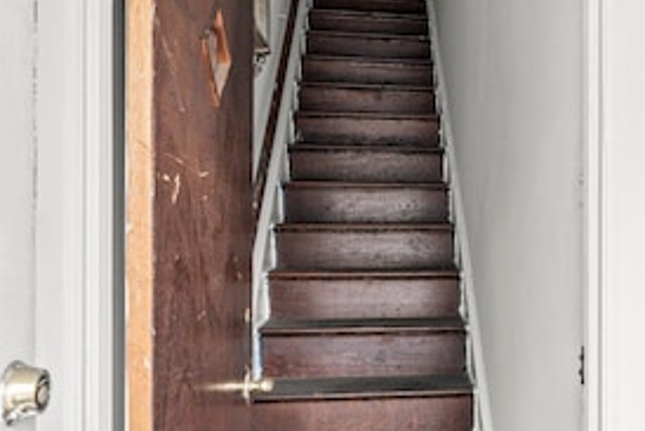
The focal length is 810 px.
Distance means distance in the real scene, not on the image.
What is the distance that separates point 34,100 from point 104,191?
23 centimetres

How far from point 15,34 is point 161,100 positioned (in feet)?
1.00

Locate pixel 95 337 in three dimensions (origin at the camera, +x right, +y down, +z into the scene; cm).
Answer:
(-33, 18, 133)

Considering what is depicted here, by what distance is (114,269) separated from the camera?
1.47 m

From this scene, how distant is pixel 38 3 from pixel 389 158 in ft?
9.23

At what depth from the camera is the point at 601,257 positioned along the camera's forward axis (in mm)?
1322

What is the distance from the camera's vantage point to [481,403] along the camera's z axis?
2.78 m

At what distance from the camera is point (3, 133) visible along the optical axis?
1016mm

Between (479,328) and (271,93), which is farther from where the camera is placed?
(271,93)

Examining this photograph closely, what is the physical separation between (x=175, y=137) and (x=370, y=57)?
3.52m

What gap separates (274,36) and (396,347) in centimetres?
164

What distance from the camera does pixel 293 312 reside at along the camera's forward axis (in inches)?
134

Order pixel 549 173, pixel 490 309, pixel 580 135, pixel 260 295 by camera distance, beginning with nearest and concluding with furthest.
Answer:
pixel 580 135
pixel 549 173
pixel 490 309
pixel 260 295

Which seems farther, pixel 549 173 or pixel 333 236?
pixel 333 236

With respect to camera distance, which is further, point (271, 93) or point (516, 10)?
point (271, 93)

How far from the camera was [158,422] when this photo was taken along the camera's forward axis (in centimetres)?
136

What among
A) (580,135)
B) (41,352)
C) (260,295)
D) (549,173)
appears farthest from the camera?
(260,295)

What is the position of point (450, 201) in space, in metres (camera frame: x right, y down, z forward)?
(0.60, -0.07, 3.77)

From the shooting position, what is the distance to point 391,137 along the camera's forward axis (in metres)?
4.16

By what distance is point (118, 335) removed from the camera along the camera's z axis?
1.48 m

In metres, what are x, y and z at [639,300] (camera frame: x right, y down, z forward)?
(0.53, 0.14, 1.30)

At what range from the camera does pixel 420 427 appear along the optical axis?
2.88 metres

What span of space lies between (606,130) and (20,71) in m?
0.86
